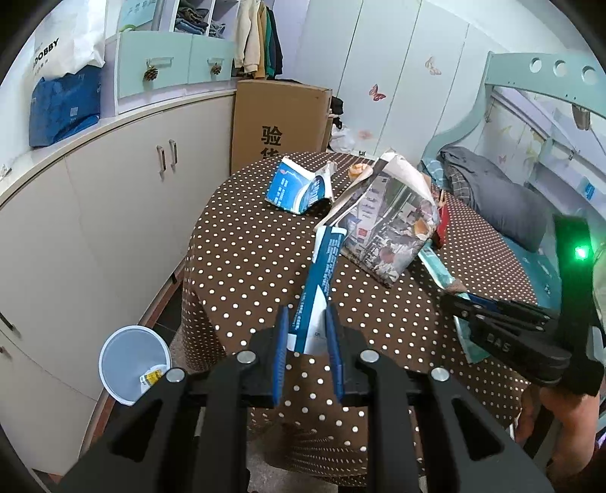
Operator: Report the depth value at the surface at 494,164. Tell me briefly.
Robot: Measured from the camera, the surface at 494,164 is 1.302 m away.
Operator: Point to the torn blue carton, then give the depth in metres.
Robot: 295,187, 0.300 m
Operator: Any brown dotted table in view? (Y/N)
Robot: Y
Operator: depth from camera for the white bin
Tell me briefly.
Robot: Looking through the camera, the white bin is about 0.567 m away.
